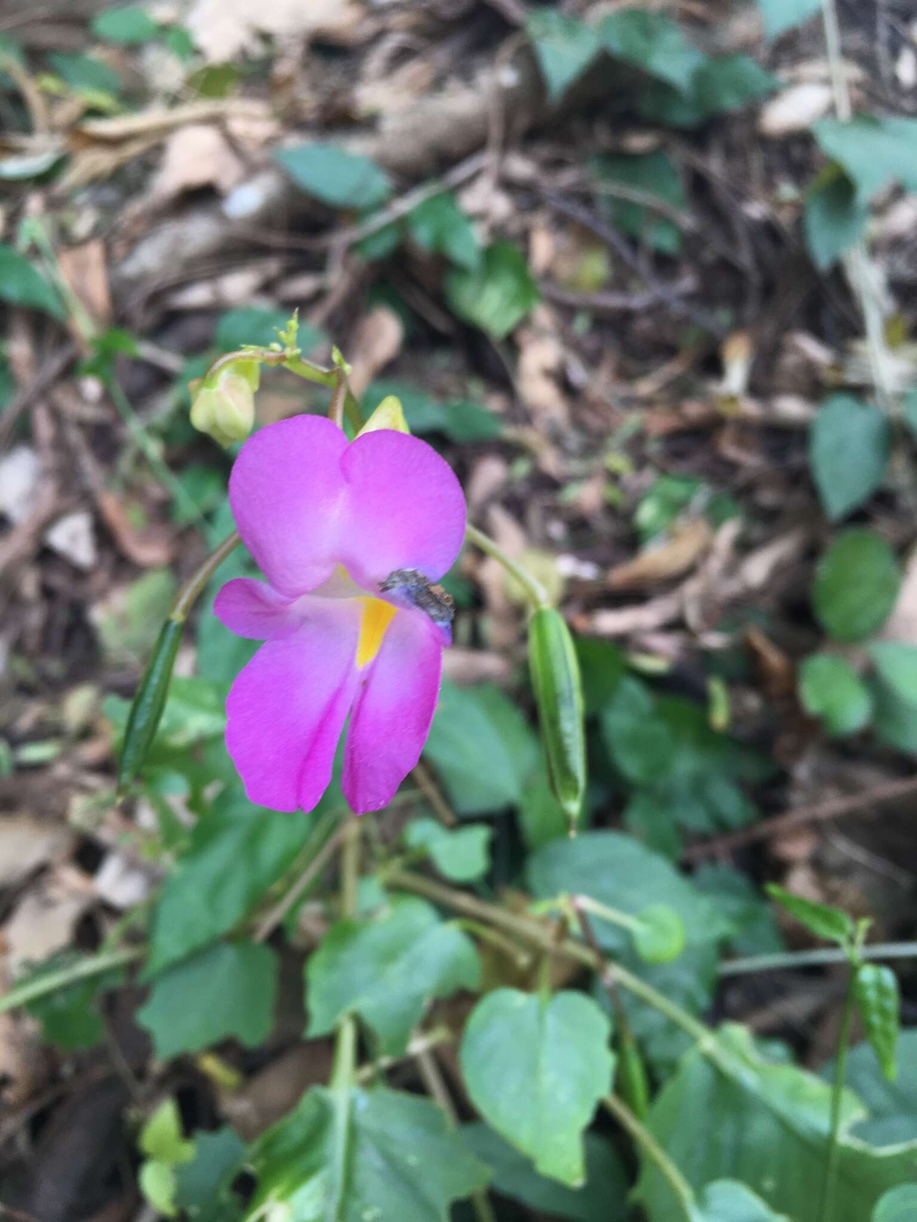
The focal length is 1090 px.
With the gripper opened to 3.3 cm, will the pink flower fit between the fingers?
yes
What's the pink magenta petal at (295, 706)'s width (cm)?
0.9 cm
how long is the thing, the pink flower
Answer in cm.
3.0 cm
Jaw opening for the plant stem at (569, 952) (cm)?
0.2 cm
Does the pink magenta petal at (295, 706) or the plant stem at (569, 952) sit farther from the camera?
the plant stem
